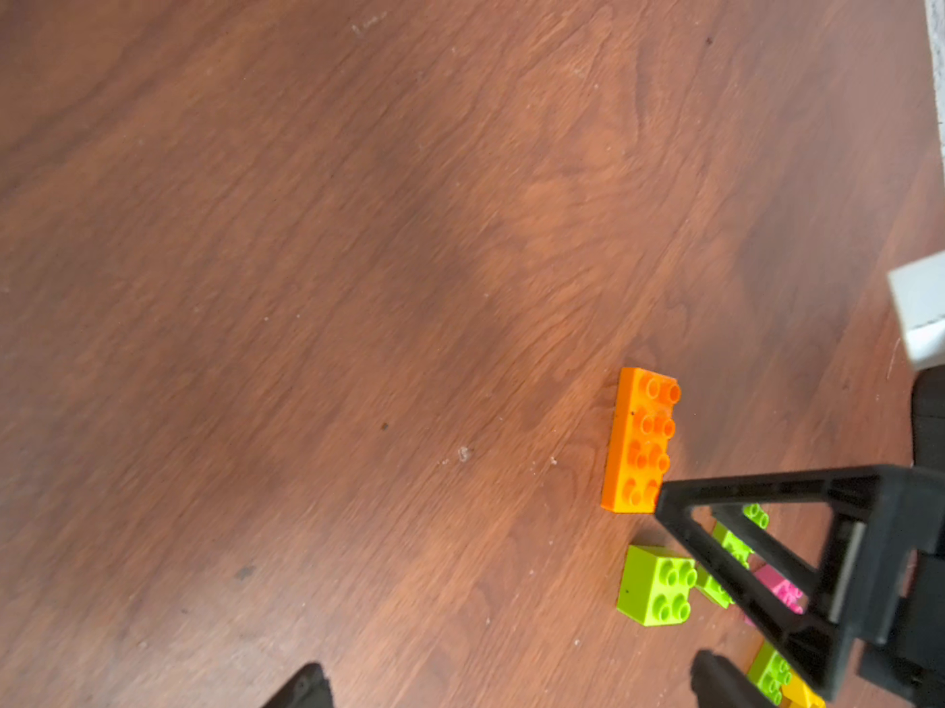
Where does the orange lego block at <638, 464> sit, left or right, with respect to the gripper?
right
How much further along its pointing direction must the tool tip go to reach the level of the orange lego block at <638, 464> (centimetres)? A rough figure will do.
12
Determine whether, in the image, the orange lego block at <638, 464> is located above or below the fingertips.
above
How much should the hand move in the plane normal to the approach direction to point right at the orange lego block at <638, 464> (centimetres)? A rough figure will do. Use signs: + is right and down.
(6, 3)
